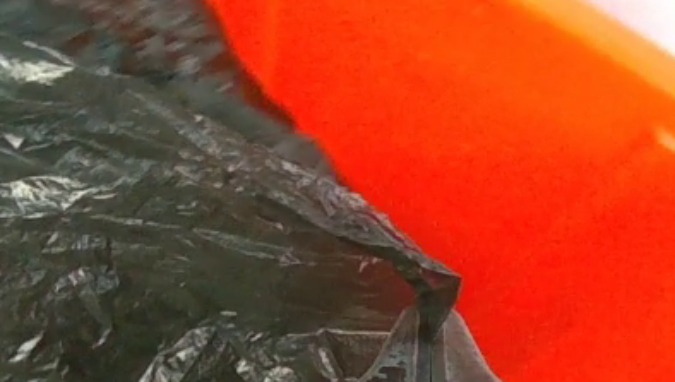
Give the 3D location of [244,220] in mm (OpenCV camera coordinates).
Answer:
(-21, 7, 177)

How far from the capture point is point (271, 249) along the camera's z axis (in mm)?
174

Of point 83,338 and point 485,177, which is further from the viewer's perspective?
point 485,177

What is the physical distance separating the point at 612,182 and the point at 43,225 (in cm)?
23.8

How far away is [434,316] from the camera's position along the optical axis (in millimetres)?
135

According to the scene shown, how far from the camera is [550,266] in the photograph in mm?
370

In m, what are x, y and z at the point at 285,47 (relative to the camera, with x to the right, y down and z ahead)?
(-0.024, -0.069, 0.369)

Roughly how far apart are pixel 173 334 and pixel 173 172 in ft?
0.126

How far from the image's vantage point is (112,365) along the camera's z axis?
0.560 ft

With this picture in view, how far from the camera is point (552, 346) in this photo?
0.364 metres

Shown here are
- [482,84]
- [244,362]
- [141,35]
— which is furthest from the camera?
[482,84]

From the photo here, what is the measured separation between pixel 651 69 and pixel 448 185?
0.126 meters

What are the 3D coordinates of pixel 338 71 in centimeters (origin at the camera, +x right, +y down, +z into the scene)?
(0.2, -5.7, 36.1)

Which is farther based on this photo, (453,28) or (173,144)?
(453,28)

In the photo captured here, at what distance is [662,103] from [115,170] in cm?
20.9

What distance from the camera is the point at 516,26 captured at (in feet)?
0.971

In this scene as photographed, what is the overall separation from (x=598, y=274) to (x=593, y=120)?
82 mm

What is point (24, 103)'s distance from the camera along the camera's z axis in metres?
0.189

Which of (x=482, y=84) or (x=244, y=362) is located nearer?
(x=244, y=362)

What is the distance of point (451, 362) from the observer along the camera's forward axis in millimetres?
108

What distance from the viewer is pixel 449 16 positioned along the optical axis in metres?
0.309

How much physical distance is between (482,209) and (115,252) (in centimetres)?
23.5

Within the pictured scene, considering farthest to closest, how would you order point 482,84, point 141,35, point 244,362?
point 482,84
point 141,35
point 244,362
